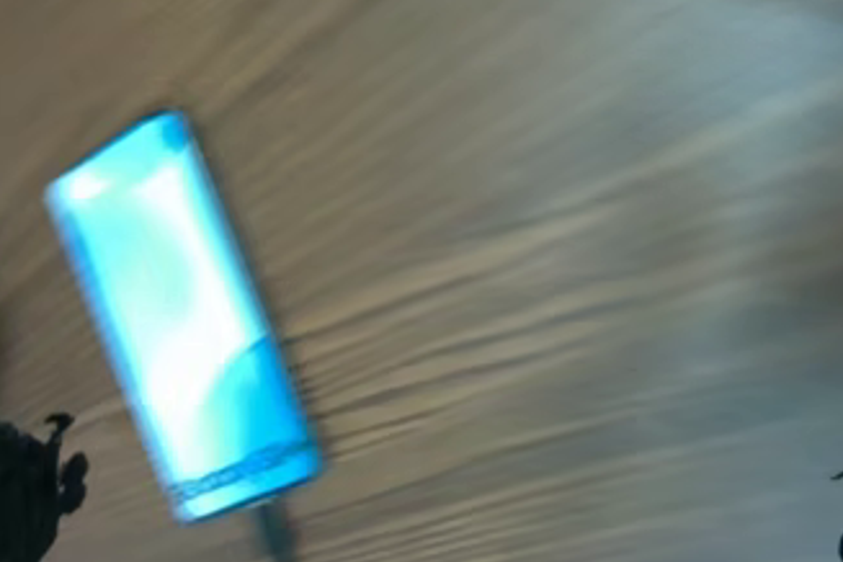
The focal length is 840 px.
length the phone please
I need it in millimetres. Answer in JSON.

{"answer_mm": 156}

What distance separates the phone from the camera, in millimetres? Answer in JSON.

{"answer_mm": 335}

